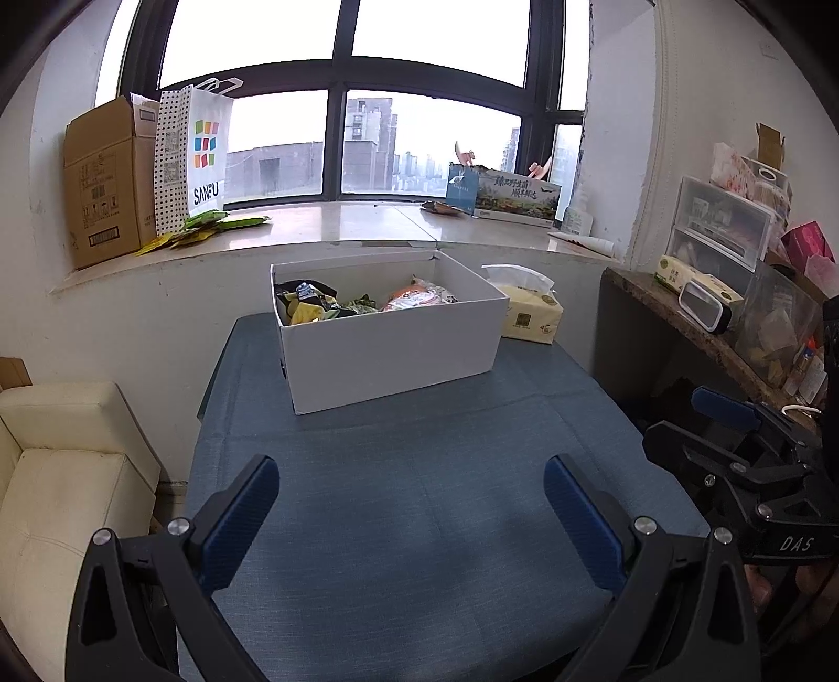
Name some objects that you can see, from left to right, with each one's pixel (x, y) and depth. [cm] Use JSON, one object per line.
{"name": "snack package", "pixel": [303, 301], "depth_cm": 39.6}
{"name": "white cardboard box", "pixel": [333, 363], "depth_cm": 34.4}
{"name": "snack package", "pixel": [363, 305], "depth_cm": 50.1}
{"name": "snack package", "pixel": [421, 292], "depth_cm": 49.0}
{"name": "yellow tissue pack", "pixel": [531, 315], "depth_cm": 52.5}
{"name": "white plastic bottle", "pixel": [576, 220], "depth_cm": 80.4}

